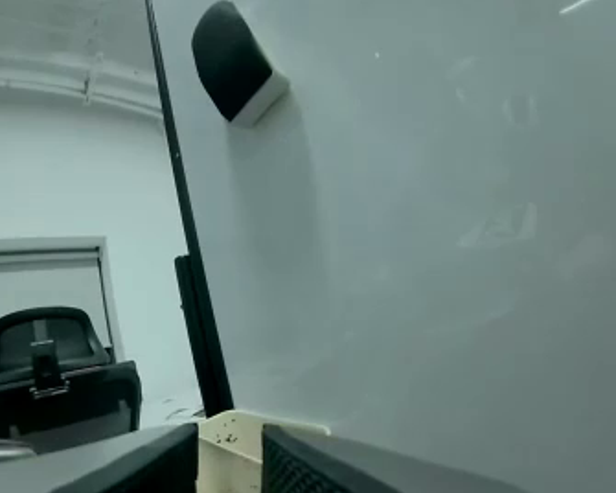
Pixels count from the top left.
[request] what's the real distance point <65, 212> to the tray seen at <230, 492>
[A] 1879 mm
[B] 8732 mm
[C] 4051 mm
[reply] A
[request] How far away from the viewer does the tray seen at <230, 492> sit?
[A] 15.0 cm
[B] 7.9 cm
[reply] A
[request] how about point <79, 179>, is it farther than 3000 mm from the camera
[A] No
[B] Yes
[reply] A
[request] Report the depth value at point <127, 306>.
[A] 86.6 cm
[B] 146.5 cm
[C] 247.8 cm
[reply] B
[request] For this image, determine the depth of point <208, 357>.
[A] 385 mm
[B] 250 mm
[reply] B
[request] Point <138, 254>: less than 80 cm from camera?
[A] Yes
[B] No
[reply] B
